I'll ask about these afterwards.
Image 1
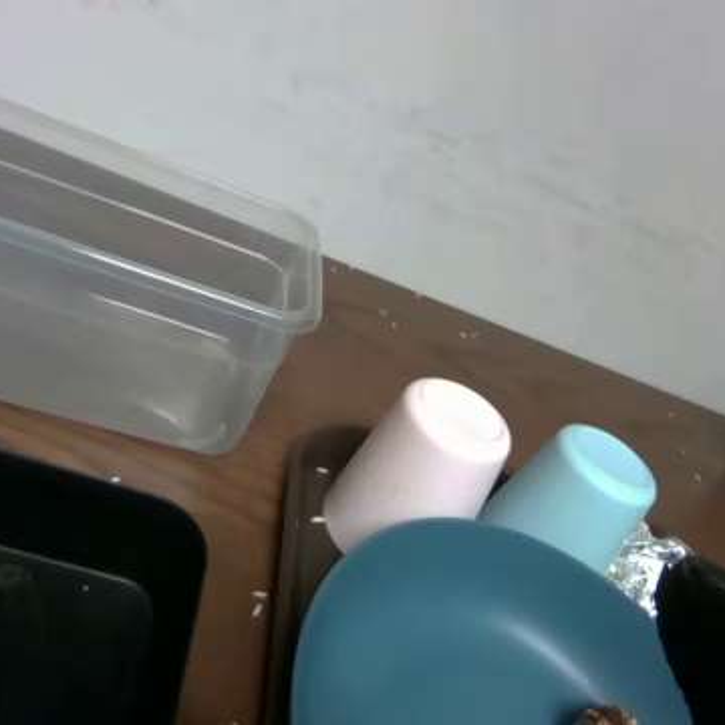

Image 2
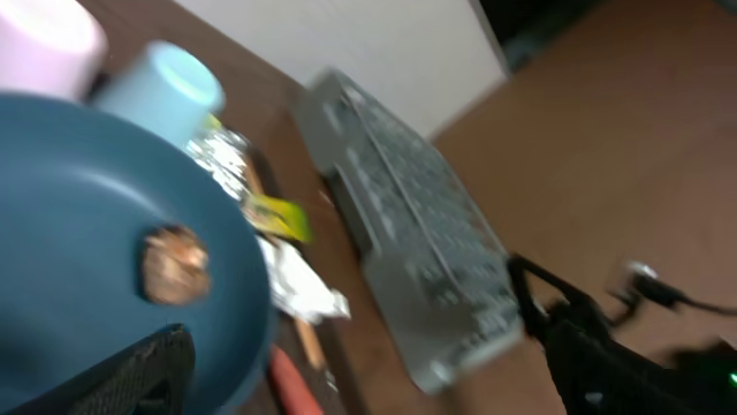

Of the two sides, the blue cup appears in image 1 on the right.
